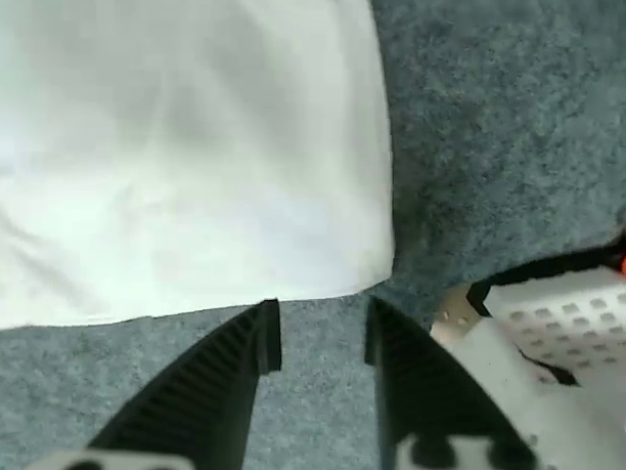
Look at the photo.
Find the depth of the grey table near <493, 140>. Round it. Answer: roughly 7 inches
How far does the camera sit from the spot at pixel <367, 208>? Round it. Answer: roughly 7 inches
19 inches — is the spot at pixel <183, 318> closer than that to the camera? Answer: yes
From the camera, how far is the spot at pixel <582, 74>? Round it. Answer: roughly 7 inches
Tell which is farther away: the spot at pixel <51, 400> or the spot at pixel <361, 248>. Answer: the spot at pixel <51, 400>
How far into the scene is the spot at pixel <292, 276>, counting from the camera? Round it. Answer: roughly 8 inches
How far does the spot at pixel <286, 361> lie from the point of view of this shot? Round it. Answer: roughly 9 inches
